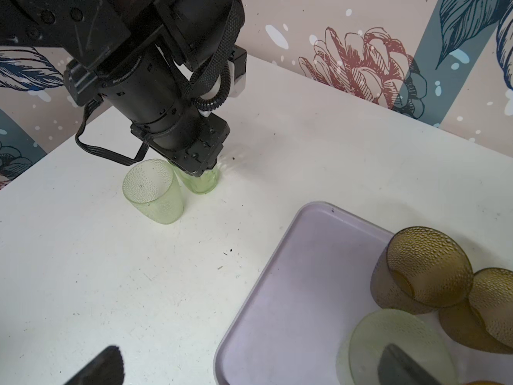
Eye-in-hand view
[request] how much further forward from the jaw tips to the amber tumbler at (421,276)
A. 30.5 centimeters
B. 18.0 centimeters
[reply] B
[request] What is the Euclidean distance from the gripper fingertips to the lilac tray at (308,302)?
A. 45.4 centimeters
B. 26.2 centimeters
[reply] B
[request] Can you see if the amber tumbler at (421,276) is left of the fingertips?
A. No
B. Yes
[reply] A
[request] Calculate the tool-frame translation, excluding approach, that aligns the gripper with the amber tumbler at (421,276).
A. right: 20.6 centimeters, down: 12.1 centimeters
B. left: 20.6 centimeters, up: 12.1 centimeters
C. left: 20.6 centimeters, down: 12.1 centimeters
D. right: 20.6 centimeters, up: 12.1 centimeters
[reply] A
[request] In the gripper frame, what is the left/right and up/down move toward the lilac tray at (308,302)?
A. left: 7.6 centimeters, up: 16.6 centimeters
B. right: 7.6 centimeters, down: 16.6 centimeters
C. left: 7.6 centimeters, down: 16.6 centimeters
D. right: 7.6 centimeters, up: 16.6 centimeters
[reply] B
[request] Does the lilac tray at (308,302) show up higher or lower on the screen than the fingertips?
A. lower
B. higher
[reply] B
